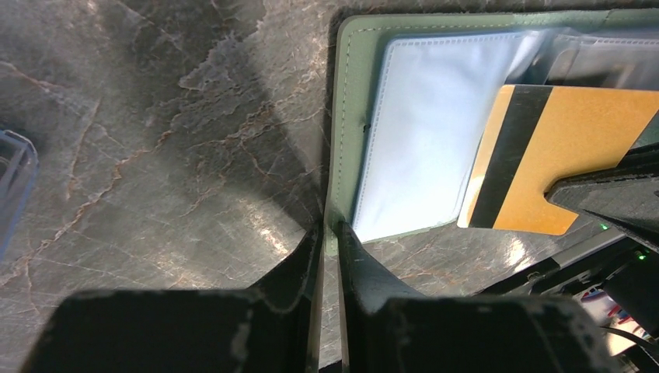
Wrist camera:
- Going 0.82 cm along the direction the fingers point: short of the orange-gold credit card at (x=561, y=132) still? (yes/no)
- yes
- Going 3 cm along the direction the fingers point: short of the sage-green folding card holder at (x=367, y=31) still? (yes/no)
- no
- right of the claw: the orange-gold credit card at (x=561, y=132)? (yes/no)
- yes
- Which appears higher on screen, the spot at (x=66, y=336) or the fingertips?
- the fingertips
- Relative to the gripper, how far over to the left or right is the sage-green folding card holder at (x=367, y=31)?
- 1.2 cm to the right
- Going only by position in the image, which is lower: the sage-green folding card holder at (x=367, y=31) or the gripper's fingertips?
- the gripper's fingertips
